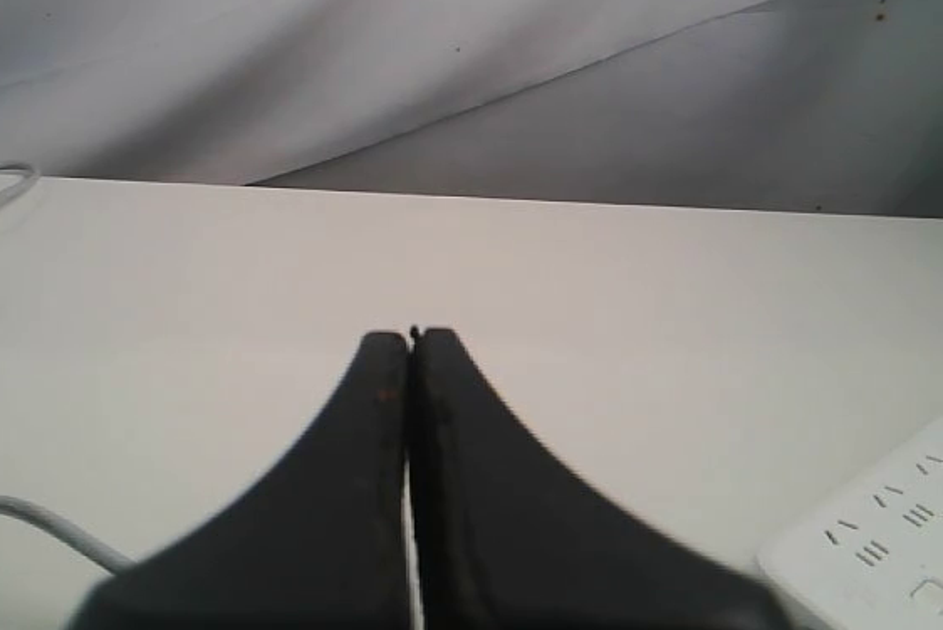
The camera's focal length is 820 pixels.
Looking at the gripper, is the power strip off to its left or its right?
(A) right
(B) left
Answer: A
would 80 millimetres of forward travel leave the gripper short of the power strip
(A) No
(B) Yes
Answer: B
Using the camera on my hand, how far up or down is the power strip from where I point?
(A) up by 192 millimetres
(B) down by 192 millimetres
Answer: B
